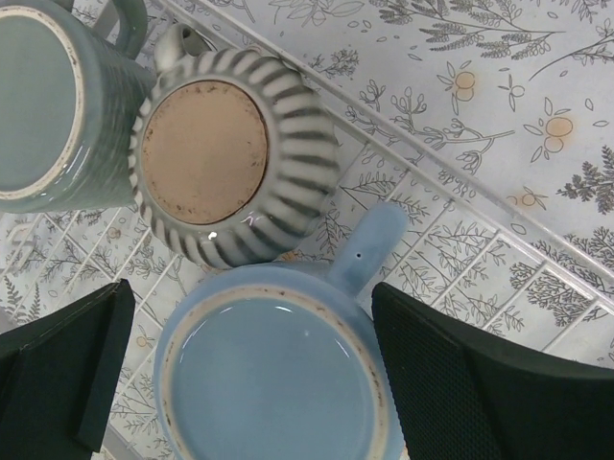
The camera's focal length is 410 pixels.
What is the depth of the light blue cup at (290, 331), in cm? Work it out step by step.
Actual size ≈ 8.4 cm
Edges: (163, 331), (373, 331)
Size in pixels = 373 - 163 = 210 px
Distance from the camera = focal length * actual size / size in pixels = 410 * 8.4 / 210 = 16.4 cm
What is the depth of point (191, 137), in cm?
16.9
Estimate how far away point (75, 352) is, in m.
0.10
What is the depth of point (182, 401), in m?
0.17
